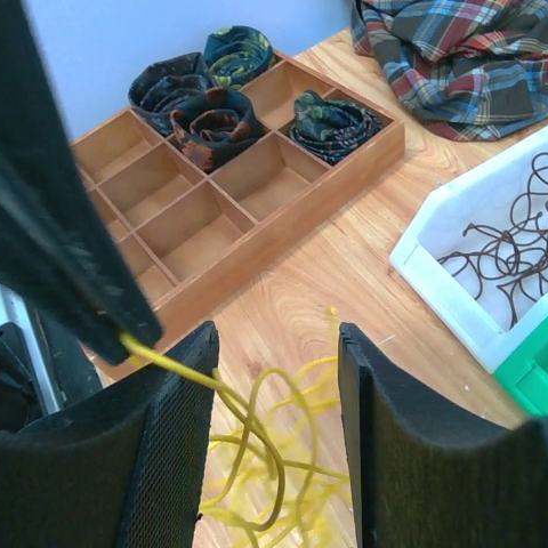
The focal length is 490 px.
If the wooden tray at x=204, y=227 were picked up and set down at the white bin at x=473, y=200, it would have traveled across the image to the right.
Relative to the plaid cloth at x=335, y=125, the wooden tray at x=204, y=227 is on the left in the image.
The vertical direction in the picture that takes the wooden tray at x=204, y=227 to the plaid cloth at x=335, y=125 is up.
